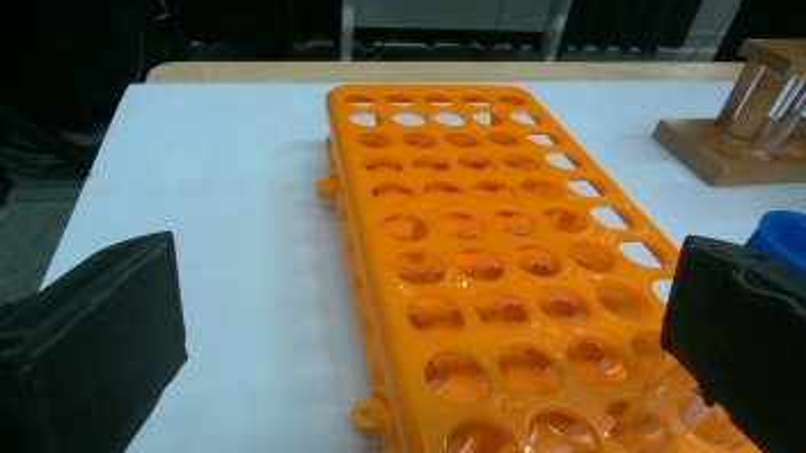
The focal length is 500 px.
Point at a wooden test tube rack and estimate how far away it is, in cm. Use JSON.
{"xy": [765, 145], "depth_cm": 33.0}
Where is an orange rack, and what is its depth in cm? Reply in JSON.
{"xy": [511, 261], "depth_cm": 18.2}
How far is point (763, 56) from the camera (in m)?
0.288
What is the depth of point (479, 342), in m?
0.152
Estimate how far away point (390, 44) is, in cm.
217.0
